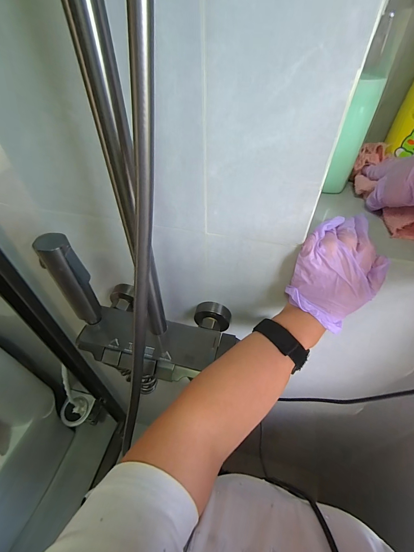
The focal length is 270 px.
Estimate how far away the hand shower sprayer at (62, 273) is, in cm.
34.4
